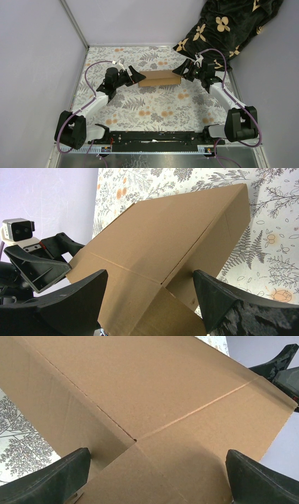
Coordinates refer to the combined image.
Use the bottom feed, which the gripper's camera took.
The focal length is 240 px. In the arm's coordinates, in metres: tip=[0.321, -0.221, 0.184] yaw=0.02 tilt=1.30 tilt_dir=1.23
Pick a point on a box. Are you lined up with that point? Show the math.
Box: pixel (137, 381)
Going straight down, the gripper lands at: (159, 452)
Offset right in the image ≈ 0.003 m
Offset up in the image ≈ 0.056 m
Image right, in the arm's axes = (cos(yaw), sin(yaw)) = (cos(0.02), sin(0.02)) = (1.000, 0.020)
Image up, in the arm's axes = (-sin(yaw), cos(yaw)) = (-0.020, 1.000)
Move = offset right · image right + offset up · image up = 0.003 · (1.000, 0.020) + 0.056 · (-0.020, 1.000) = (0.002, 0.056) m
Target = tip + move = (0.321, -0.221) + (0.002, 0.056) = (0.323, -0.165) m
Length of the move = √(0.002² + 0.056²) = 0.056 m
Lined up (within 0.02 m)? 0.056 ≥ 0.02, so no
